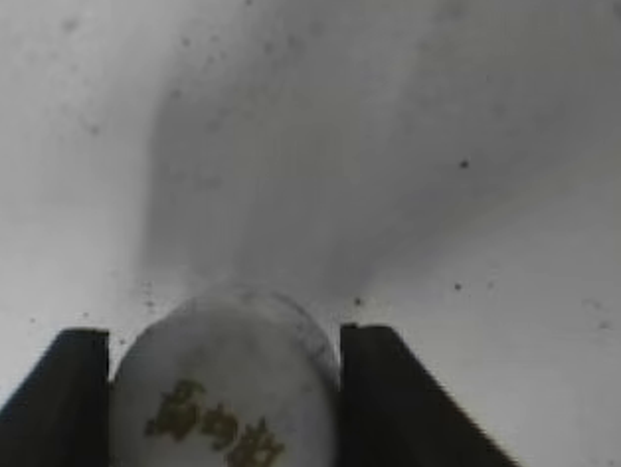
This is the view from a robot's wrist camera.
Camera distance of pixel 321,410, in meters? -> Looks like 0.112 m.
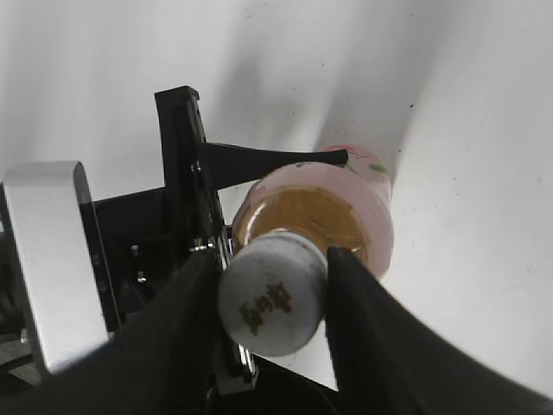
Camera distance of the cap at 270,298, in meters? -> Looks like 0.105 m.
